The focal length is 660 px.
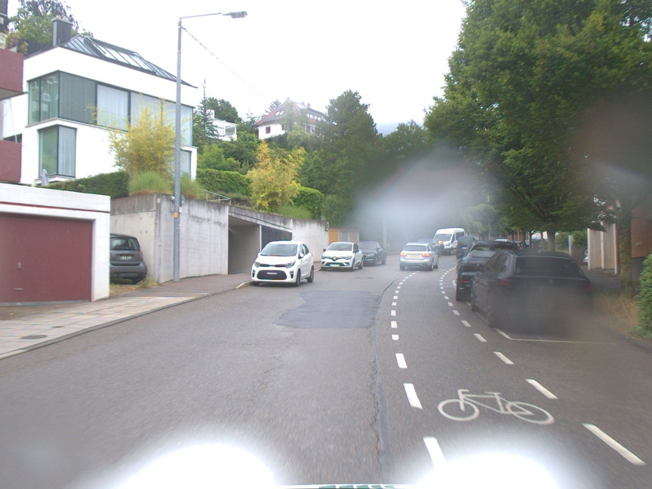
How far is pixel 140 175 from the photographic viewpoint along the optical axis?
25801 mm

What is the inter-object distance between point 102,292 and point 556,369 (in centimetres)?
1282

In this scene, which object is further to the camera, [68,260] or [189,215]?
[189,215]

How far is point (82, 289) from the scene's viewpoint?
17333 mm

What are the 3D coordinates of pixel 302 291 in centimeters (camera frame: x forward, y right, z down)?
(2080, -75, 142)

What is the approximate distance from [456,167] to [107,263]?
38.3ft

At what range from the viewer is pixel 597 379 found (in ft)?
26.1

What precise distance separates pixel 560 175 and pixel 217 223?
14421mm

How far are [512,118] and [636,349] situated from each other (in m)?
7.38

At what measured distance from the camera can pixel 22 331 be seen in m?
10.9

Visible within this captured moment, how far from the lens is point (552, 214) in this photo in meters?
20.9

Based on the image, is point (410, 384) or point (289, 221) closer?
point (410, 384)

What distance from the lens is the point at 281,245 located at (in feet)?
77.1

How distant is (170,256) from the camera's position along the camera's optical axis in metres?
22.0

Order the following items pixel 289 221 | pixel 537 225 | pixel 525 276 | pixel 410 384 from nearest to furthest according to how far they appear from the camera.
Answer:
pixel 410 384 < pixel 525 276 < pixel 537 225 < pixel 289 221

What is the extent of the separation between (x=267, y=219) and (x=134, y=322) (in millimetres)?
21597

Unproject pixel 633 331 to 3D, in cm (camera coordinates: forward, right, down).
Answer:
(1198, 563, 153)

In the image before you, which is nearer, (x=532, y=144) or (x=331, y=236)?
(x=532, y=144)

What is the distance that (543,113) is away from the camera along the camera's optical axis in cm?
1361

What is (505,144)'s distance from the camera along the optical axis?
63.1ft

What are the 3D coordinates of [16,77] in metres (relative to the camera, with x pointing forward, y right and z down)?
(20.33, -9.49, -4.90)

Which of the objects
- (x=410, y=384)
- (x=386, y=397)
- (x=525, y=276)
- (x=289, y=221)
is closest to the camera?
(x=386, y=397)

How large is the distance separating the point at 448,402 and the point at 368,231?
63215 millimetres
